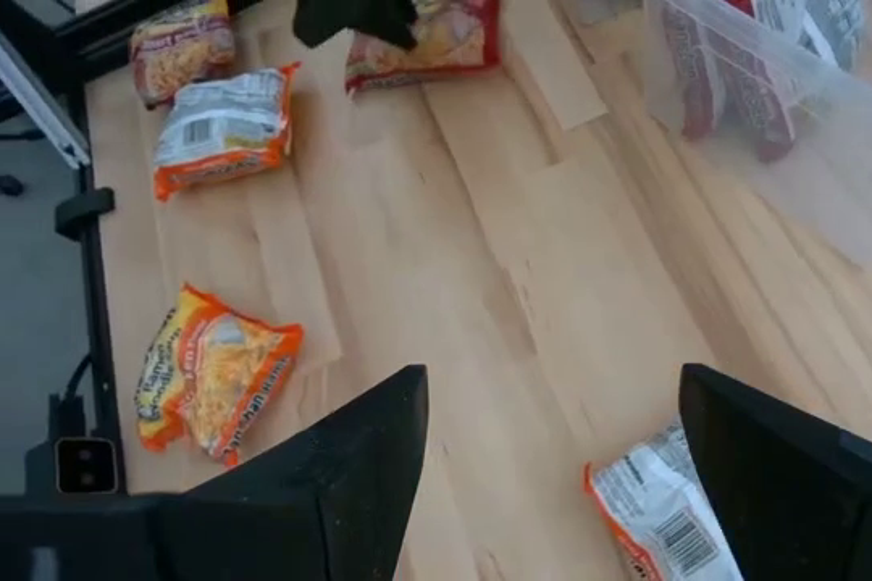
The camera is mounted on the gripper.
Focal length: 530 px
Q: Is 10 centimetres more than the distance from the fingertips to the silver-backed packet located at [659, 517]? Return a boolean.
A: False
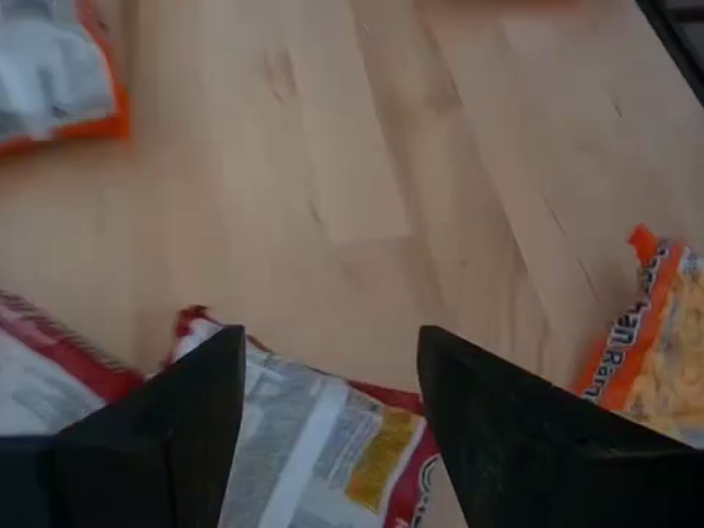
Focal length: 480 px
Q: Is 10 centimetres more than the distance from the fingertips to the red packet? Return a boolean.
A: True
